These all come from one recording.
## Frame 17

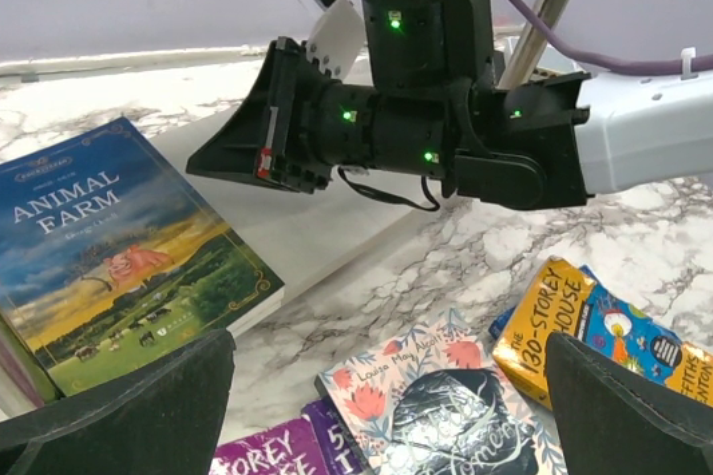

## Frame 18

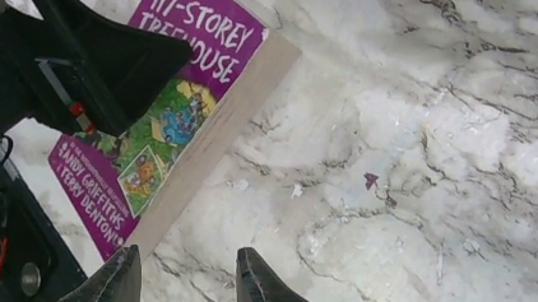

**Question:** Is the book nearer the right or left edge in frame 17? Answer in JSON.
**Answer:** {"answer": "right"}

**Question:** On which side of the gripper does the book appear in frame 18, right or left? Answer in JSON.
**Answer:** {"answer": "left"}

